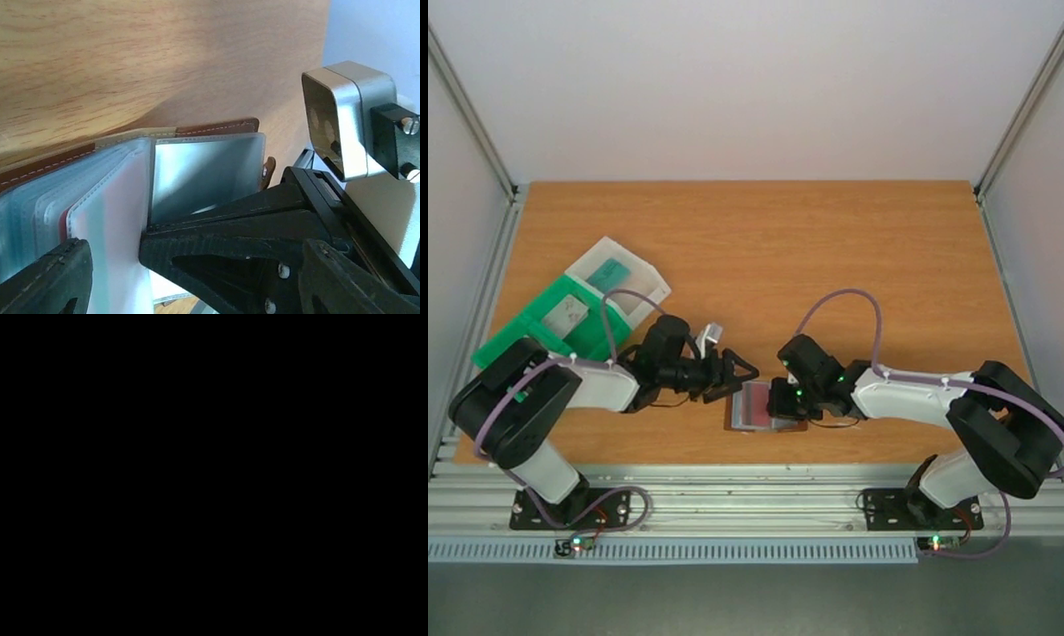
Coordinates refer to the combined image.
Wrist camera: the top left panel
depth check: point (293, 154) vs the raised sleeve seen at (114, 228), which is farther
Of the two, point (293, 154) and the raised sleeve seen at (114, 228), the farther is point (293, 154).
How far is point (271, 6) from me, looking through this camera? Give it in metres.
Point (271, 6) is at a depth of 0.280 metres.
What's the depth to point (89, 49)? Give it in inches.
Point (89, 49) is at a depth of 4.5 inches.
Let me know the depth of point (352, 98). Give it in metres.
Point (352, 98) lies at roughly 0.124 metres from the camera.
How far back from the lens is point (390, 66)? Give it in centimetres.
Measured from the camera, point (390, 66) is 57.2 centimetres away.
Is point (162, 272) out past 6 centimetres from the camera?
yep
